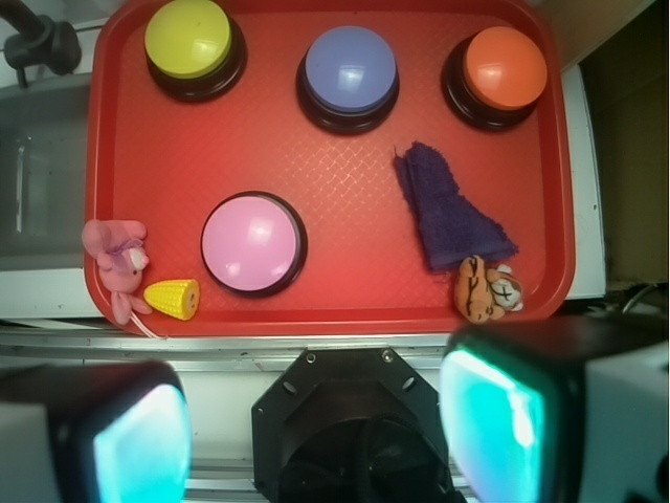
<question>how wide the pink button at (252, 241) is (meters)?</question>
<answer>I'd put it at 0.082 m.</answer>
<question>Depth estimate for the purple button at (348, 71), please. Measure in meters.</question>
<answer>0.266 m.</answer>
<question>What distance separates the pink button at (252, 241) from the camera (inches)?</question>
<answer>10.3 in.</answer>
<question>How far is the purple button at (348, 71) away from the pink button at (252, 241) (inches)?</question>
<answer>~6.0 in</answer>
